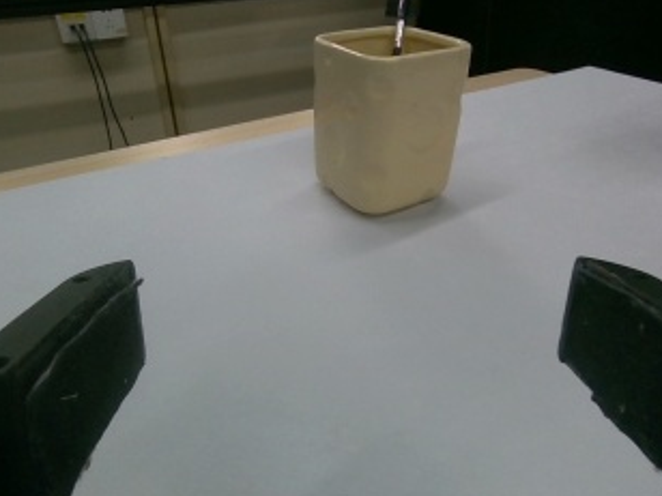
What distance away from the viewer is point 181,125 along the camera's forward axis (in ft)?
4.837

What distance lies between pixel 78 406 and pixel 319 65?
0.280 metres

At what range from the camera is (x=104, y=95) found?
1.279 meters

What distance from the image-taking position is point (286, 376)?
0.213 m

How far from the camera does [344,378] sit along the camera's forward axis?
213 millimetres

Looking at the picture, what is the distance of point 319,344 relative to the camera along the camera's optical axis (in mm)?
230

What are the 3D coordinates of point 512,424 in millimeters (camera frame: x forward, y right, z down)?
(197, 75, 73)

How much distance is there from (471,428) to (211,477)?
0.106 meters

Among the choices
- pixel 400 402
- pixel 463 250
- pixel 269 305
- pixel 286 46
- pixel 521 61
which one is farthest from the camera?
pixel 286 46

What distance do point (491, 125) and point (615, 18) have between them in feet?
2.801

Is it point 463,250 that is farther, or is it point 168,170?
point 168,170

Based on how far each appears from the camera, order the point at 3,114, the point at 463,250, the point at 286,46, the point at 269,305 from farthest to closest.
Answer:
the point at 286,46, the point at 3,114, the point at 463,250, the point at 269,305

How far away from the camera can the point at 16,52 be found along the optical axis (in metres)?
1.119

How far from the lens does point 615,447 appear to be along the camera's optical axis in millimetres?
189

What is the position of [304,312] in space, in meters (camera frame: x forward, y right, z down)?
(0.249, -0.015, 0.035)

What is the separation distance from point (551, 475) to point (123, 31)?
1411 millimetres

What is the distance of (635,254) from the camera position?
0.983ft

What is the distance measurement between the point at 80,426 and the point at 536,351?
214 millimetres

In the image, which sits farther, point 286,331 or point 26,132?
point 26,132

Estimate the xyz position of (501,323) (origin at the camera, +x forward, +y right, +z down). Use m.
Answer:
(0.246, 0.088, 0.039)

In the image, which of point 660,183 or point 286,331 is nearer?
point 286,331

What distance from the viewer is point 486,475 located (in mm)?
178

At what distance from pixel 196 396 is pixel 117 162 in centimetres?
33.0
